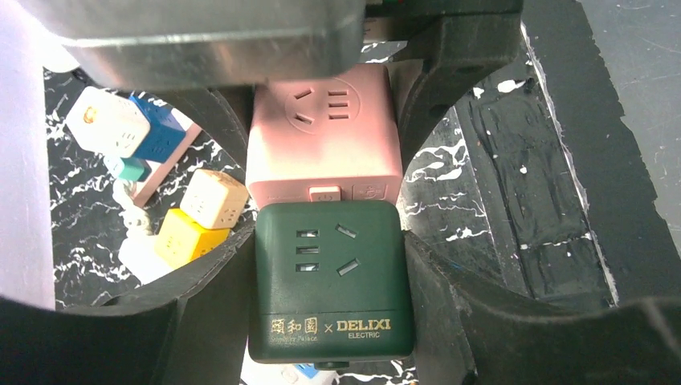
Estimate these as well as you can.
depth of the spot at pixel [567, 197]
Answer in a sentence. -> From where the picture was taken, the spot at pixel [567, 197] is about 33.3 centimetres away.
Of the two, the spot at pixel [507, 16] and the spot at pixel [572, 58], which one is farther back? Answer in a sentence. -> Of the spot at pixel [507, 16] and the spot at pixel [572, 58], the one farther from the camera is the spot at pixel [572, 58].
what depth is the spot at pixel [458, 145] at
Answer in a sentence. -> The range from the camera to the spot at pixel [458, 145] is 37.4 centimetres.
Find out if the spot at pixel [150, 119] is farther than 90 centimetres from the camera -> nope
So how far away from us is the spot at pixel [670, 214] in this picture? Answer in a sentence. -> In camera coordinates, the spot at pixel [670, 214] has a depth of 30.1 centimetres.
